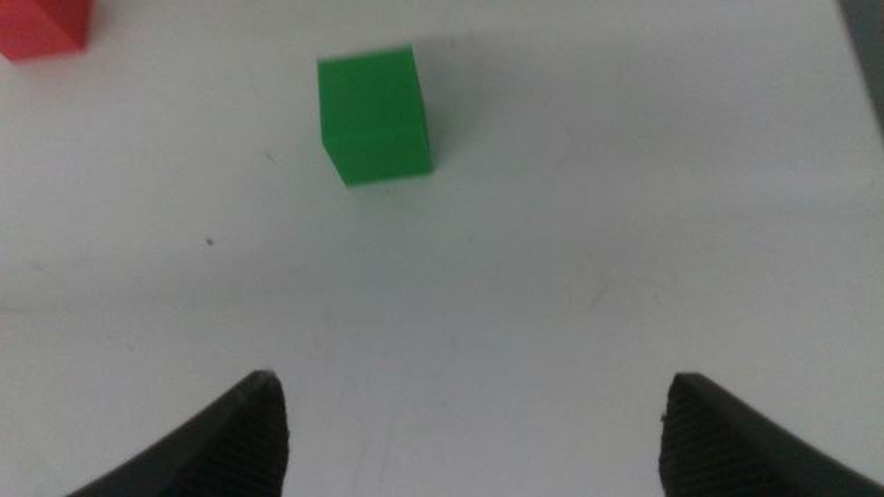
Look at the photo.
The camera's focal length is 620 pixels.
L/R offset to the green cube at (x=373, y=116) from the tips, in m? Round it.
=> left by 0.04 m
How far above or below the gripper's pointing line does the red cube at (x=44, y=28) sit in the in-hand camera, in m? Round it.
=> up by 0.06 m
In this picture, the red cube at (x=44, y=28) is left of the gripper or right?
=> left
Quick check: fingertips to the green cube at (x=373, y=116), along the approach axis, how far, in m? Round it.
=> 0.22 m
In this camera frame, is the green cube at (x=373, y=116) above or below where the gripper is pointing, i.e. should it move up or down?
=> up
